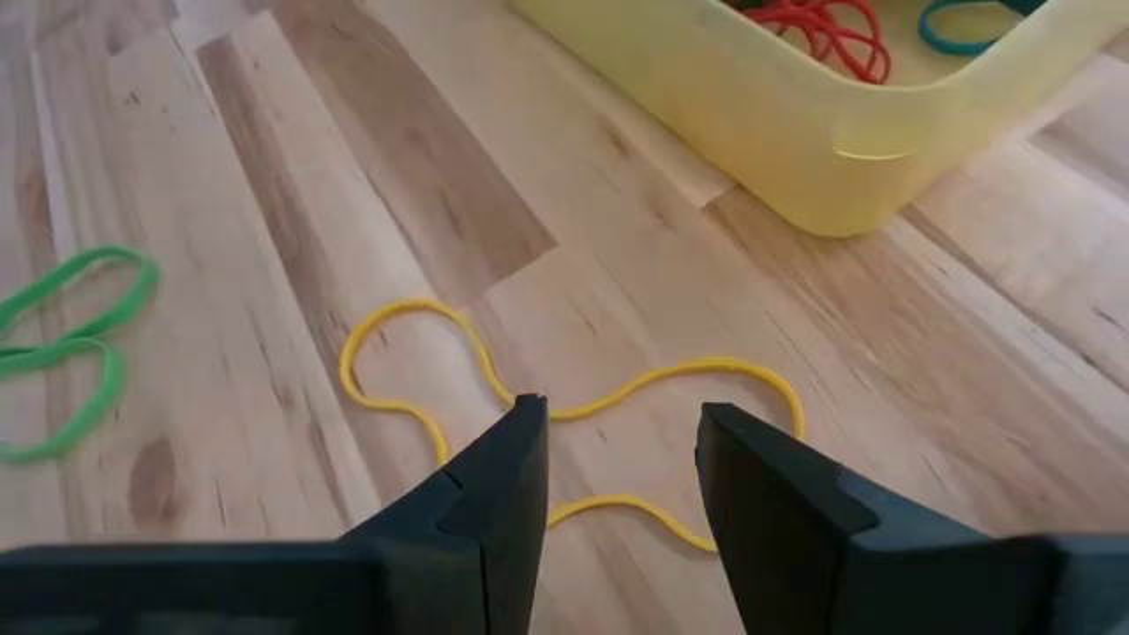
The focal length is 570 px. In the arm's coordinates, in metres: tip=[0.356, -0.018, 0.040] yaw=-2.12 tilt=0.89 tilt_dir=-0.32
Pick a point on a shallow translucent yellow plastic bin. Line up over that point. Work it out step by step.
Shallow translucent yellow plastic bin: pixel (837, 143)
Where the gripper would land: (665, 480)
Error right in the picture ~ 0.049 m
Error up in the picture ~ 0.062 m
Picture right, in the arm's axes = (cos(yaw), sin(yaw)) = (cos(-2.12), sin(-2.12)) = (-0.522, -0.853)
Picture up, in the arm's axes = (-sin(yaw), cos(yaw)) = (0.853, -0.522)
Move = error right * picture right + error up * picture up = 0.049 * (-0.522, -0.853) + 0.062 * (0.853, -0.522) = (0.027, -0.074) m
Goal = tip + move = (0.356, -0.018) + (0.027, -0.074) = (0.383, -0.092) m
Distance to move = sqrt(0.027**2 + (-0.074)**2) = 0.079 m
Lined up to begin with (within 0.02 m)? 0.079 >= 0.02, so no
